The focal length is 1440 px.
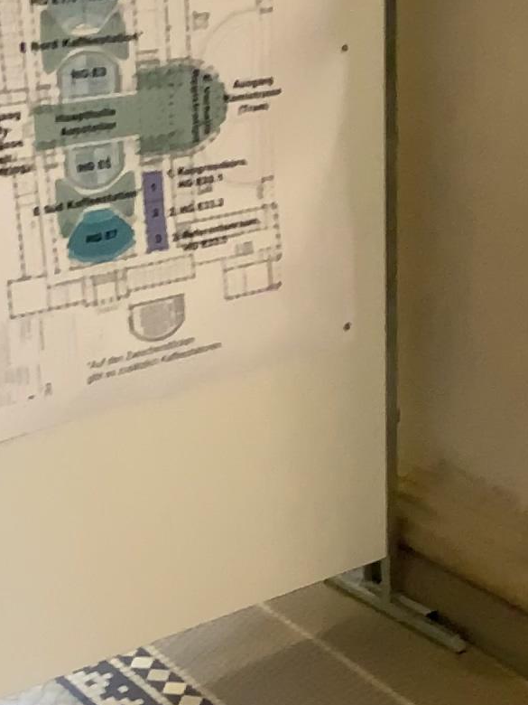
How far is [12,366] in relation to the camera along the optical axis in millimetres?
2478

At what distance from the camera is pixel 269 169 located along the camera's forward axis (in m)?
2.72

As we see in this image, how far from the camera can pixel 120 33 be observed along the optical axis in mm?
2446

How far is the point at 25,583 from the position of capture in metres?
2.62

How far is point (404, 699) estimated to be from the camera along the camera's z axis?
2.85 m

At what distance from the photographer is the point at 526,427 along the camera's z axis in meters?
2.93

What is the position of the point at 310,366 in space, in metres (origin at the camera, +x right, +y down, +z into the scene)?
(0.09, 0.03, 2.90)

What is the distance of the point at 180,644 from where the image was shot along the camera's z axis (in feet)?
9.89

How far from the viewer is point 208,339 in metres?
2.72

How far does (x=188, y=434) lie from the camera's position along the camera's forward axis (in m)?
2.75
